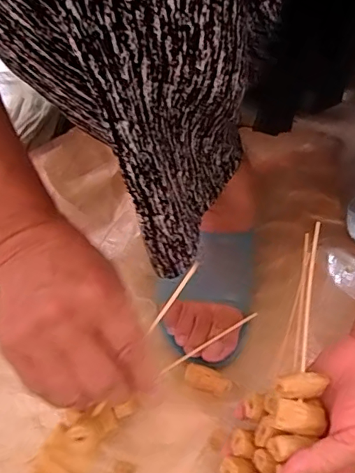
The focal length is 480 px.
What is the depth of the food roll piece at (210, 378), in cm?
43.1
